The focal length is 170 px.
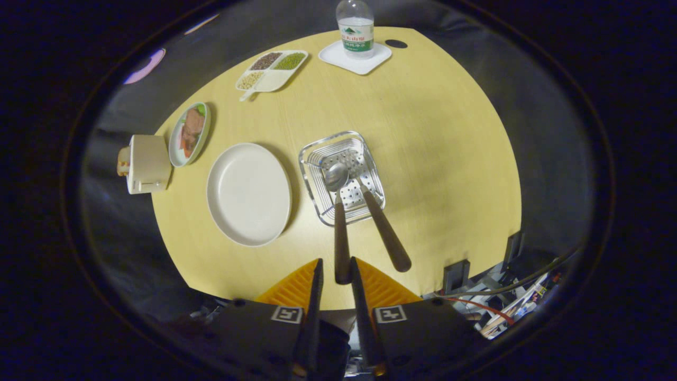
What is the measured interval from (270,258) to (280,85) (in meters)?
0.404

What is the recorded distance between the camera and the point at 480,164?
0.781 feet

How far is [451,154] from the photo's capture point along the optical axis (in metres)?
0.246

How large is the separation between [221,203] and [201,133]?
0.202m

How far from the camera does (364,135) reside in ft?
0.868

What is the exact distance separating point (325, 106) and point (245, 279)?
0.455 metres

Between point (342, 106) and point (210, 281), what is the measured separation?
1.997 ft

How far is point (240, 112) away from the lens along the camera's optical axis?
292 millimetres

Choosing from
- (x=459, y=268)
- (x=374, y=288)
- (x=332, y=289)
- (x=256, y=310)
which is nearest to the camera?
(x=256, y=310)

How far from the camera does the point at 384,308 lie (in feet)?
0.221

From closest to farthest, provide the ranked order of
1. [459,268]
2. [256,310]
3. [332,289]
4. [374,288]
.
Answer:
[256,310] < [374,288] < [459,268] < [332,289]

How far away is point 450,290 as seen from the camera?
24.6cm

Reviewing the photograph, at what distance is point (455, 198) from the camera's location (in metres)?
0.252

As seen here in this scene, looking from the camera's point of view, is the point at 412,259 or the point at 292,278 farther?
the point at 412,259

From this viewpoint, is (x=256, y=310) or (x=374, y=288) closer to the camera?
(x=256, y=310)

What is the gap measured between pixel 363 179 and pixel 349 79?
22.6cm

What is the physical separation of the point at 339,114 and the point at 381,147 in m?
0.098

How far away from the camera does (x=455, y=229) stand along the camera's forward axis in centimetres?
25.6

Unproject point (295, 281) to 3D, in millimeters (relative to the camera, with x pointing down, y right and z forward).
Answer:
(65, -31, 102)

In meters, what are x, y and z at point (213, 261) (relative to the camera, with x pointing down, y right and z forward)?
(0.187, -0.329, 0.325)

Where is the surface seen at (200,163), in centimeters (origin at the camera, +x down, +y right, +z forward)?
(-9.7, -34.7, 31.4)

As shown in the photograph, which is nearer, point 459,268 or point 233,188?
point 459,268

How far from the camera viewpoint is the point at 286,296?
0.083 meters
